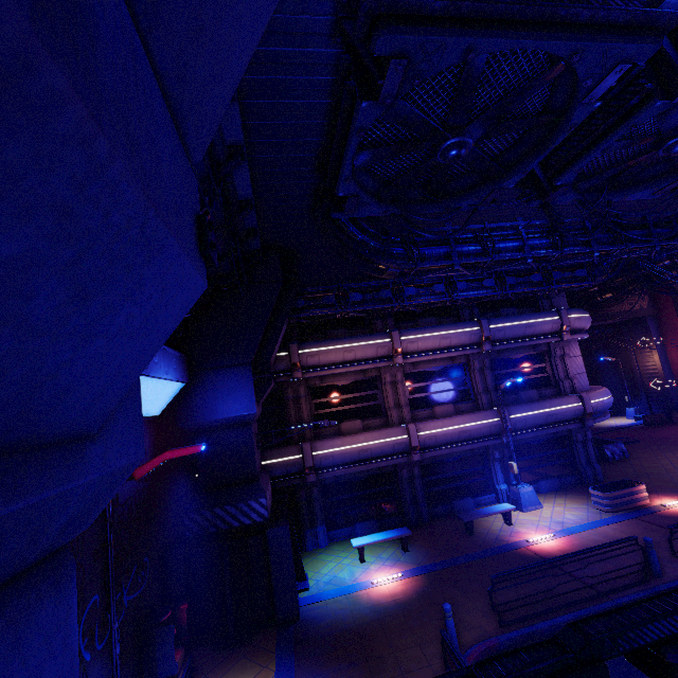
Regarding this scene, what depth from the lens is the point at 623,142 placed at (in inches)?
338

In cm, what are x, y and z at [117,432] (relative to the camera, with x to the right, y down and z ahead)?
(-137, 58, 209)

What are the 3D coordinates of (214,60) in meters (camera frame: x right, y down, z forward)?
(-0.72, -1.60, 1.95)

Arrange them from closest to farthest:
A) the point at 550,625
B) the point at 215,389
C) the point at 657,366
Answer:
the point at 550,625, the point at 215,389, the point at 657,366

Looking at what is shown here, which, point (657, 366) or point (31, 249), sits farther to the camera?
point (657, 366)

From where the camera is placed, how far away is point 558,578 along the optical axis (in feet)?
34.8

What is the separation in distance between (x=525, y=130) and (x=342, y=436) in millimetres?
13093

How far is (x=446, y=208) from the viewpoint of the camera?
32.0 ft

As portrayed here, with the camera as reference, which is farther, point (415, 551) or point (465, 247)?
point (415, 551)

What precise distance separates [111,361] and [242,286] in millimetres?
11669

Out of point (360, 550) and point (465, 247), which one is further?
point (360, 550)

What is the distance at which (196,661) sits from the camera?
9.49 m

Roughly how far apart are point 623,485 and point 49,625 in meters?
20.1

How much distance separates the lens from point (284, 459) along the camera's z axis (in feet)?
49.7

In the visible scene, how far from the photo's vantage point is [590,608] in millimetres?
9180

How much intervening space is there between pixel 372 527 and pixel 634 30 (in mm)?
17692

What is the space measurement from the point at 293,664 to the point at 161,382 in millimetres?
8227

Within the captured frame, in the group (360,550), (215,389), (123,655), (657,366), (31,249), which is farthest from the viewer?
(657,366)

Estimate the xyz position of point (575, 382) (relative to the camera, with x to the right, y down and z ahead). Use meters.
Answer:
(13.12, 2.44, 18.78)

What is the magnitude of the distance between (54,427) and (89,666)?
848 cm

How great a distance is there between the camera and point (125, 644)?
25.5ft

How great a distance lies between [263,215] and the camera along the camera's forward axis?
10.9 m

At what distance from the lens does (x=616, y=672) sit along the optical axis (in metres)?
7.47
